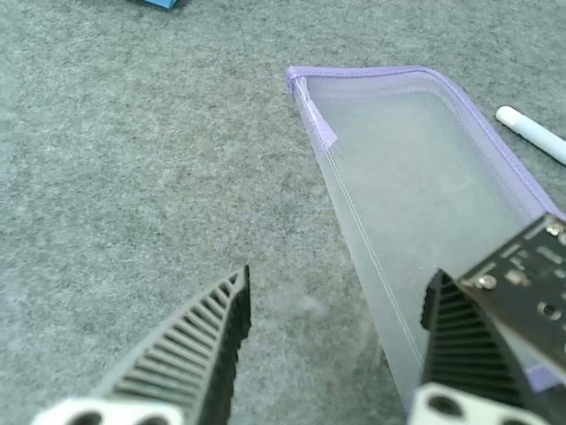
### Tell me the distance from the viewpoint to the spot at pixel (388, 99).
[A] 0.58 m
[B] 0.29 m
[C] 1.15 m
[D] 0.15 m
B

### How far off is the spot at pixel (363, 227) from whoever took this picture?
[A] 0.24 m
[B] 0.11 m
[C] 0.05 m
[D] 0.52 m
A

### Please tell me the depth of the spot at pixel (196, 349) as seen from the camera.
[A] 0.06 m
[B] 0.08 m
B

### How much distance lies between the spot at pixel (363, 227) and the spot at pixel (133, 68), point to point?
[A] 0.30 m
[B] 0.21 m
B

